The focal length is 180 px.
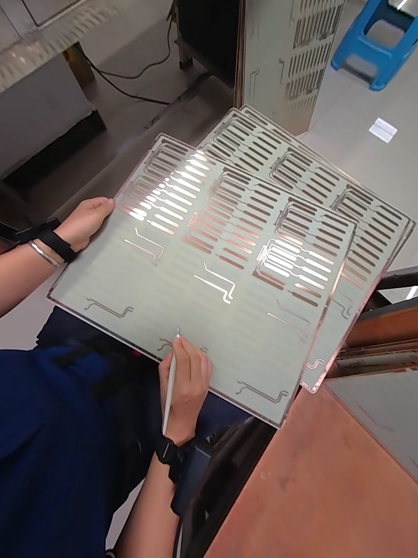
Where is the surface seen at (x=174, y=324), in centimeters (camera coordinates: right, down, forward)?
(-6.4, 8.6, 34.1)

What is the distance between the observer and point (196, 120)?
0.997 metres

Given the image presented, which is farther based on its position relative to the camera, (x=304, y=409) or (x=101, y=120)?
(x=101, y=120)

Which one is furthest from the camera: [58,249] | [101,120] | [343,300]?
[101,120]

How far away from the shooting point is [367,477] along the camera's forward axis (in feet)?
1.391

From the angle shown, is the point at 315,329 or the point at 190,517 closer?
the point at 315,329

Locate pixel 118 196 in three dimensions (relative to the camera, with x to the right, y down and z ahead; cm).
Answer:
(-19.4, -17.6, 38.7)

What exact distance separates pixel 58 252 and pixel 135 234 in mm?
133

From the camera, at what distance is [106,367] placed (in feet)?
1.105

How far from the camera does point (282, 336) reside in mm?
335

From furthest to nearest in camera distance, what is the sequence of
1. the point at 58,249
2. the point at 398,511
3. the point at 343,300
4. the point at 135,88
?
1. the point at 135,88
2. the point at 398,511
3. the point at 343,300
4. the point at 58,249

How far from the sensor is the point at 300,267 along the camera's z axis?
36.5cm

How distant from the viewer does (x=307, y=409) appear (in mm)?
445

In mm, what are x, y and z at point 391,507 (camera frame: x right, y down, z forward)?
(411, 515, 409)

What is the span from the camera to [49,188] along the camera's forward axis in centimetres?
93.9

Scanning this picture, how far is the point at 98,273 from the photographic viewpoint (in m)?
0.350

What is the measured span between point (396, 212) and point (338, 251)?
0.574 ft

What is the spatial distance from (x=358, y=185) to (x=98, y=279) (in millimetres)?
603

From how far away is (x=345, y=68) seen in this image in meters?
1.111

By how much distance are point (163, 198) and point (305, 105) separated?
1028 mm

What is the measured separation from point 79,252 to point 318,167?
0.550 metres

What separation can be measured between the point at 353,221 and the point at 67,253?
579mm

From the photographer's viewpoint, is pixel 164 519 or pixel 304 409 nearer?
pixel 164 519
